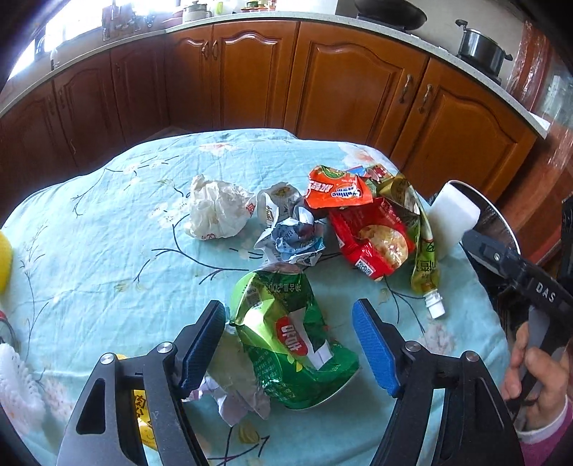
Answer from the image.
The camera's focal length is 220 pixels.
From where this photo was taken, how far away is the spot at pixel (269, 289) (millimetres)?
around 126 millimetres
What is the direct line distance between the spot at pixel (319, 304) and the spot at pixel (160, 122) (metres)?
around 1.496 metres
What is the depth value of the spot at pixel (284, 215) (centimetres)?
around 17.7 centimetres
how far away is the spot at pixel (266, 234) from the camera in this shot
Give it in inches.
around 7.0 inches
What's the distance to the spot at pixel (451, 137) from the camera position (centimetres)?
around 51.7 centimetres
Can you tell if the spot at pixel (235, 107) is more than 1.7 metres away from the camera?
nope
